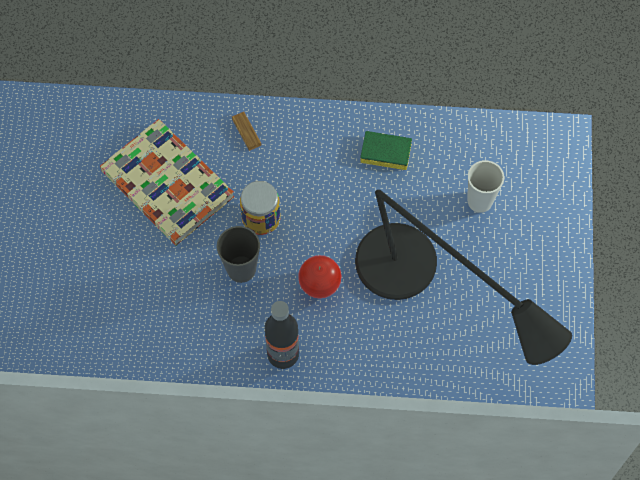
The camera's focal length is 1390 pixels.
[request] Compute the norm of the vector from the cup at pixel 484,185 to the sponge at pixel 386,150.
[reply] 0.20 meters
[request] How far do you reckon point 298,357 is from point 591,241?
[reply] 0.61 meters
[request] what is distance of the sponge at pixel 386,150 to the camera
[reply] 2.74 meters
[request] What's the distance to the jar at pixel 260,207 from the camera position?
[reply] 2.61 meters
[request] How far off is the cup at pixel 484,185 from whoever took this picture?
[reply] 2.71 meters
